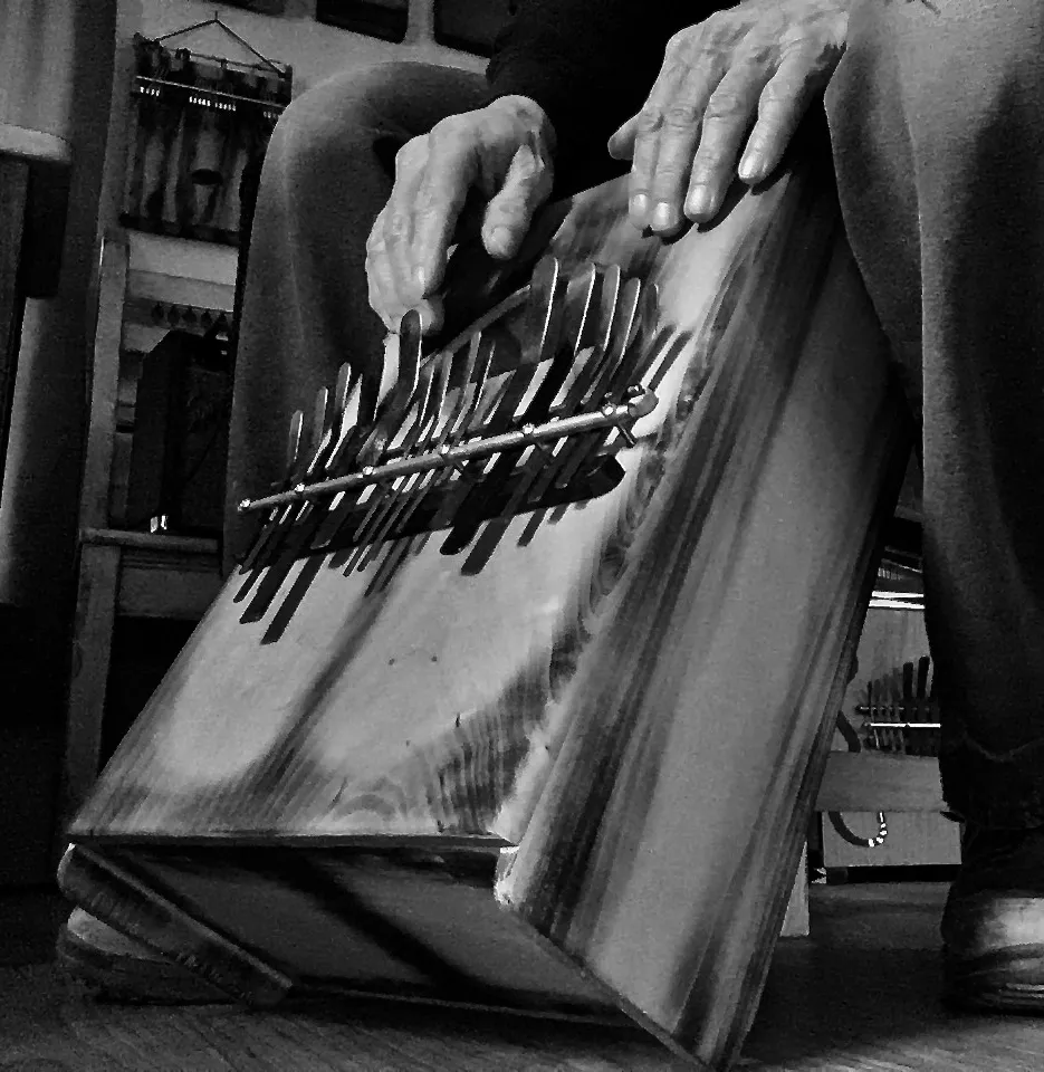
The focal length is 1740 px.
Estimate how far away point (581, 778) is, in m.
0.88
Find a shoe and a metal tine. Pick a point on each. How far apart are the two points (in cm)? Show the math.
Shoe: pixel (125, 968), depth ≈ 111.2 cm
Metal tine: pixel (347, 503), depth ≈ 112.9 cm
Difference in the image plane ≈ 32.9 cm
Depth difference = 112.9 - 111.2 = 1.7 cm
Total distance = sqrt(difference in the image plane^2 + depth difference^2) = sqrt(32.9^2 + 1.7^2) = 32.9 cm
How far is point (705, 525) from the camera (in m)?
0.94
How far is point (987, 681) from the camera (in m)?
1.05
